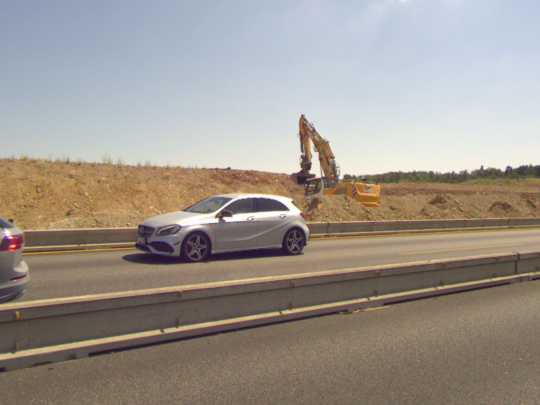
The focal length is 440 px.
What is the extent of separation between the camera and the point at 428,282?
6.95 m

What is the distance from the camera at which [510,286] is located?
782cm

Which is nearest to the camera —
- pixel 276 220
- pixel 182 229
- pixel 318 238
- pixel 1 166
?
pixel 182 229

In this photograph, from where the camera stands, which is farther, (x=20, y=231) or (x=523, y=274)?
(x=523, y=274)

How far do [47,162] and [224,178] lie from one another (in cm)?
1781

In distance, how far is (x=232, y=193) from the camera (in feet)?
147

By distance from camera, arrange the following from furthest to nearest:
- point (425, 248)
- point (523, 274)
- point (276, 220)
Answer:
point (425, 248)
point (276, 220)
point (523, 274)

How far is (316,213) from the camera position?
37.6ft

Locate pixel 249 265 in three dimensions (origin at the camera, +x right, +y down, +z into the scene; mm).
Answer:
(-430, 1190, 8752)

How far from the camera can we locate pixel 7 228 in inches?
173

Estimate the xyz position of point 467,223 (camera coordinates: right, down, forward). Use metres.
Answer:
(8.68, 0.90, 20.87)

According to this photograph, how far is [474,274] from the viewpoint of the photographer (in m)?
7.75

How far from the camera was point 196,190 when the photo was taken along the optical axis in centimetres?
4260

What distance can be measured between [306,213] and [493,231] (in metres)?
10.6

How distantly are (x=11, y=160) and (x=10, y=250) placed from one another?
1453 inches

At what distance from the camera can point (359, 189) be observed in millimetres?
30308

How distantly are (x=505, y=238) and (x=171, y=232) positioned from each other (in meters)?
11.6

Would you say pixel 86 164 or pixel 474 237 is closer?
pixel 474 237

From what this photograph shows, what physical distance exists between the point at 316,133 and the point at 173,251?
26.1 m

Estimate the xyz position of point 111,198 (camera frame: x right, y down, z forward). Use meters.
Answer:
(-13.55, -0.29, 36.24)

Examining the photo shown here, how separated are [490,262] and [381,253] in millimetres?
3207

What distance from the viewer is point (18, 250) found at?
4.29 metres

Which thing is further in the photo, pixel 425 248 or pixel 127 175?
pixel 127 175
